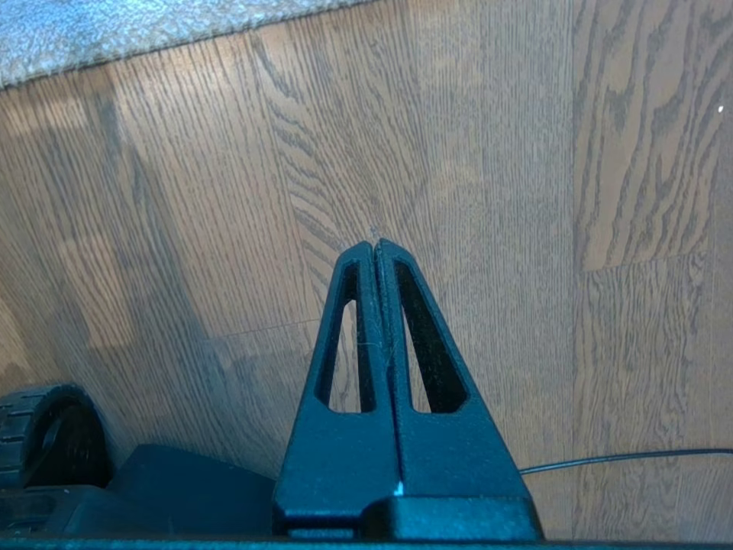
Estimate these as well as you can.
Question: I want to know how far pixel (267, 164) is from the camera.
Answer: Roughly 43 centimetres.

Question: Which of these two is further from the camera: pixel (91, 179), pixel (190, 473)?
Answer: Pixel (190, 473).

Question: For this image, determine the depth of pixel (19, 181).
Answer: Roughly 42 centimetres.

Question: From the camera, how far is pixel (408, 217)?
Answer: Roughly 45 centimetres.

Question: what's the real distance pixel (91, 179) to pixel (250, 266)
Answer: Roughly 16 centimetres.

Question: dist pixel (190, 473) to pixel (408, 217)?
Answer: Roughly 34 centimetres.

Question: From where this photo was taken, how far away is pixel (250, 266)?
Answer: Roughly 47 centimetres.

